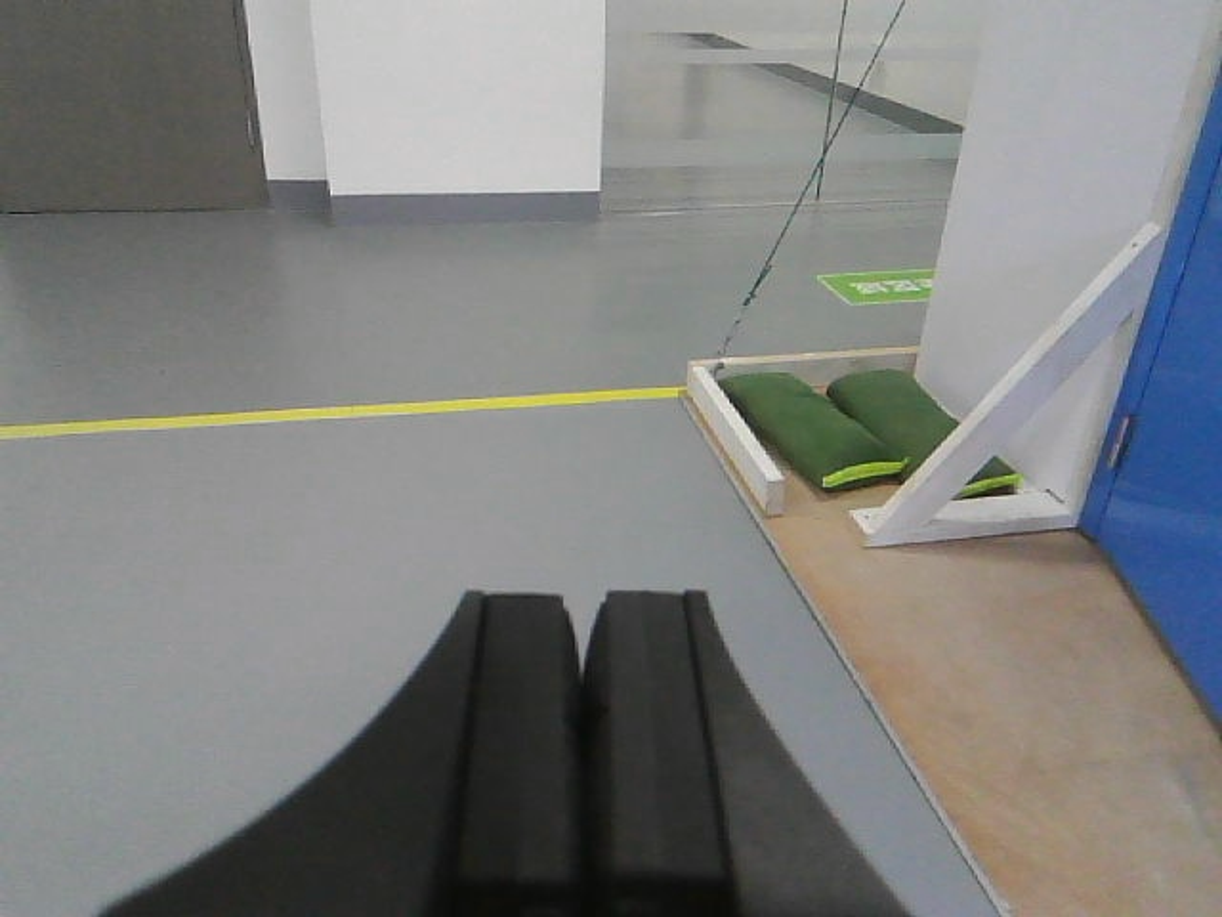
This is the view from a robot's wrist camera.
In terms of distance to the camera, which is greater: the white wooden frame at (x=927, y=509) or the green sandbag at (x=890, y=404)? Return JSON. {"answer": "green sandbag"}
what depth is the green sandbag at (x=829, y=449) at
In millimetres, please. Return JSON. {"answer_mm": 1766}
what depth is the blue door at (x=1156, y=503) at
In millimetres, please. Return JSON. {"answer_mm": 1458}
